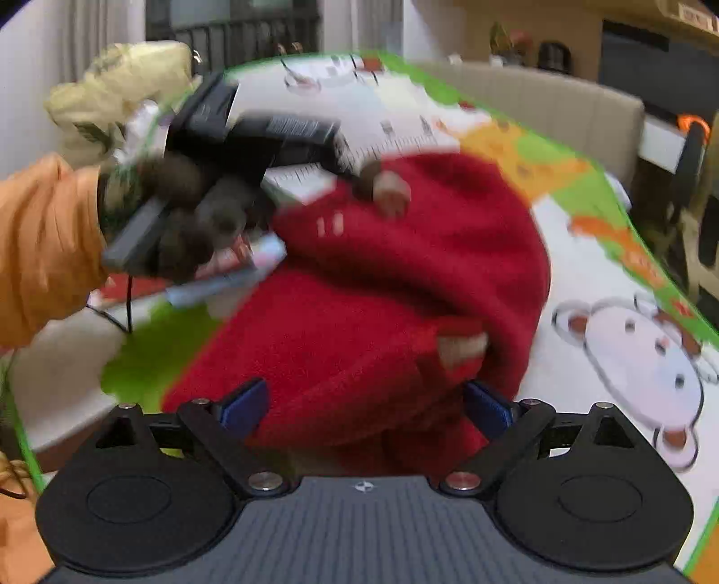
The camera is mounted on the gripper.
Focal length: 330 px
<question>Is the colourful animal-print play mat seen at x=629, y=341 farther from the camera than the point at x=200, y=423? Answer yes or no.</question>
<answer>yes</answer>
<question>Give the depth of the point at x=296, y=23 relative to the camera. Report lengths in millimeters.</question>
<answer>1869 mm</answer>
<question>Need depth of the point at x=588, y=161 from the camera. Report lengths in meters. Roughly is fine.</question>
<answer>0.61 m</answer>
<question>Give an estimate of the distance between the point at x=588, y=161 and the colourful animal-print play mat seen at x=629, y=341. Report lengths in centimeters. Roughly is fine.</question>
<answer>57 cm</answer>
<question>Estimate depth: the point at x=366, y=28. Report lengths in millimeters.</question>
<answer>2005 mm</answer>
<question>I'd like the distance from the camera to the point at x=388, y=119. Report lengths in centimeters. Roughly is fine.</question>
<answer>61 cm</answer>
